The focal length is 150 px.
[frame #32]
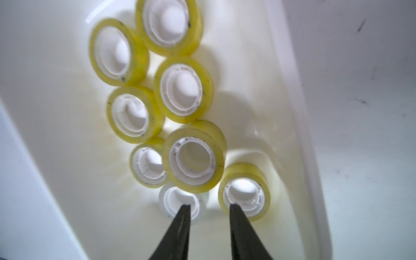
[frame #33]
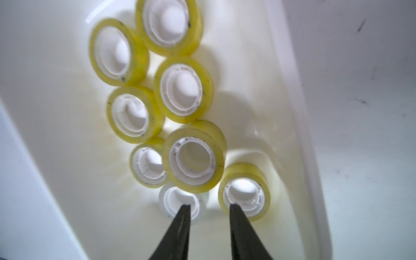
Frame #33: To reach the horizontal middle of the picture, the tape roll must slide right.
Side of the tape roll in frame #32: left.
